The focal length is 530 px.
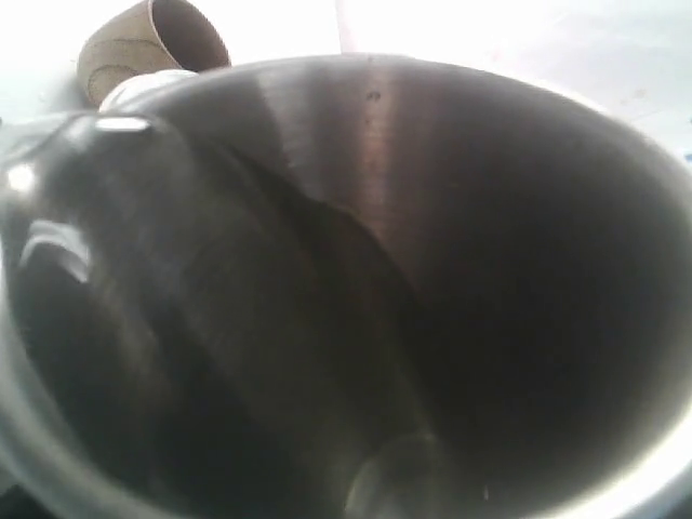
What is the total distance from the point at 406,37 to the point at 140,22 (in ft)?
1.563

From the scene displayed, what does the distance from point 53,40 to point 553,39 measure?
491 mm

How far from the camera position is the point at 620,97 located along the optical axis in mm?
532

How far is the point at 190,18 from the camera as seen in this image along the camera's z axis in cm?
36.1

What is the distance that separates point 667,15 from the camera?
52.6cm

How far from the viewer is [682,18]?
1.699 feet

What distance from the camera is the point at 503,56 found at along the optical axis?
2.047ft

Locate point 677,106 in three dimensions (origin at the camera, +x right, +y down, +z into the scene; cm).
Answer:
(30.7, -12.0, 49.7)

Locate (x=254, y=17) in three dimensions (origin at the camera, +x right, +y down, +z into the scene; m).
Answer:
(-0.107, -0.261, 0.639)

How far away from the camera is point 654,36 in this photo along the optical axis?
0.528m

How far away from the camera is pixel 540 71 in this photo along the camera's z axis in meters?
0.591

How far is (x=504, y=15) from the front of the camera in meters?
0.635

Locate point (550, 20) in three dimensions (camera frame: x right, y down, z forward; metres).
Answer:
(0.229, -0.241, 0.598)

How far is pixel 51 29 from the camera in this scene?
0.354 meters
